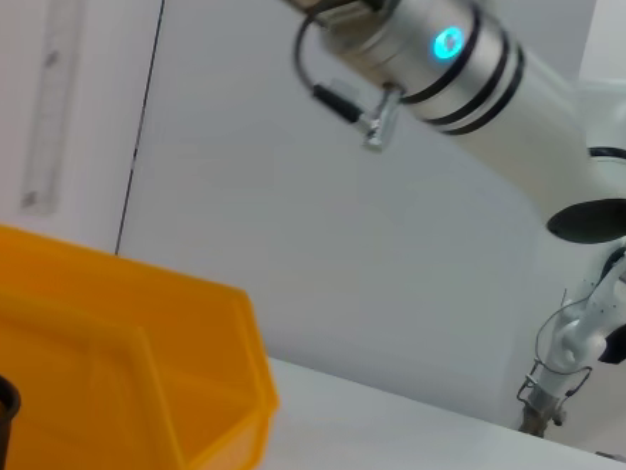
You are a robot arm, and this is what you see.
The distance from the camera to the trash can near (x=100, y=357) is 15.6 inches.
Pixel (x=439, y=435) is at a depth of 28.1 inches.
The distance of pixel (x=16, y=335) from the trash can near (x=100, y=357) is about 1.8 inches.
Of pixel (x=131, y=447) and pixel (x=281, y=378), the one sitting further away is pixel (x=281, y=378).
